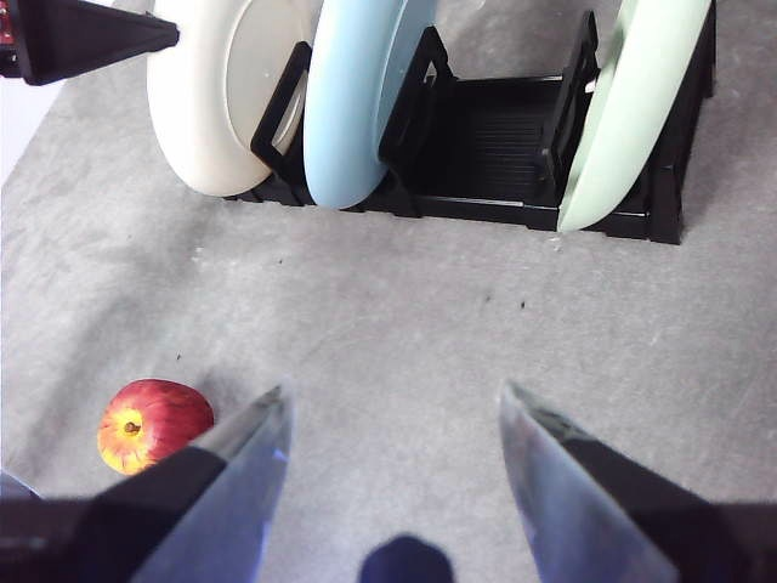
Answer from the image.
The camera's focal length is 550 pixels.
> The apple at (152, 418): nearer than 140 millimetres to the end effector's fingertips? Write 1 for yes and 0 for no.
0
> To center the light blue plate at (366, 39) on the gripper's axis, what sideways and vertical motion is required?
left 16 millimetres / up 90 millimetres
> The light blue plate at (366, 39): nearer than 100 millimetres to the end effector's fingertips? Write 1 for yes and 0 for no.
0
